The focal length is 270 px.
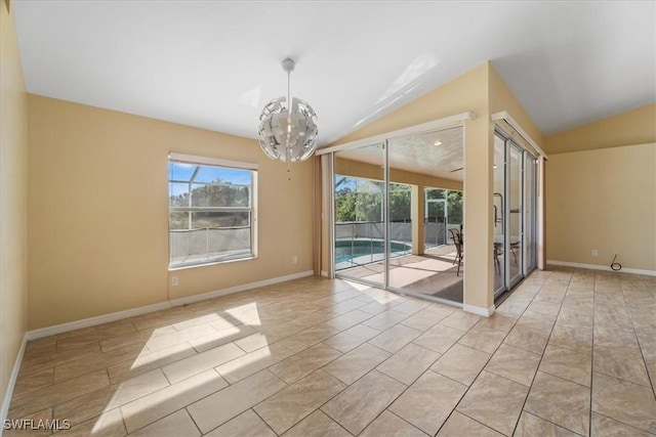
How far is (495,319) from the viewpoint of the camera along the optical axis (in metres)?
3.05

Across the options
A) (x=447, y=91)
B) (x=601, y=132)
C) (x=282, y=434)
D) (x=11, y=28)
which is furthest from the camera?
(x=601, y=132)

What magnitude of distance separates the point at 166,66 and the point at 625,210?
7.80m

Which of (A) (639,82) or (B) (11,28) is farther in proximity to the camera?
(A) (639,82)

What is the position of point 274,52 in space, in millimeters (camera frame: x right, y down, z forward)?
(-501, -1546, 2516)

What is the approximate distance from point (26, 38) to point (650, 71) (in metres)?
7.12

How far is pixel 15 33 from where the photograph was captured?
6.47ft

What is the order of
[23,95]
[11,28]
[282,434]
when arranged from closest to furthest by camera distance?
[282,434] → [11,28] → [23,95]

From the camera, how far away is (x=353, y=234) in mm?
5090

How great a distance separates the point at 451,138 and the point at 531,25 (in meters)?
1.32

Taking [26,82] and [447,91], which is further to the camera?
[447,91]

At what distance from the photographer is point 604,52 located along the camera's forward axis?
3271 millimetres

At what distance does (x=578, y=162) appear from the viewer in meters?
5.64

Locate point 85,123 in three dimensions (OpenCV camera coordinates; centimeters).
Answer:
(-262, -103, 292)

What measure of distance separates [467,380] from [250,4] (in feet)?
10.5

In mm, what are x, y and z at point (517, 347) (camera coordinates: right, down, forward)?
(1705, 1164, 2436)

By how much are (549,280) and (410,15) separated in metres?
4.84

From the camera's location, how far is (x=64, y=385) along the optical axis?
6.38 ft

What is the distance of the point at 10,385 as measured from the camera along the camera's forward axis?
1859 millimetres

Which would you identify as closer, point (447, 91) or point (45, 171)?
point (45, 171)

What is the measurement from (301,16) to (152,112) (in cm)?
220

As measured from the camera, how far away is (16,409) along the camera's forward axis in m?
1.69

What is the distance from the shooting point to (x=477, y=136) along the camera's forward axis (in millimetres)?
3164
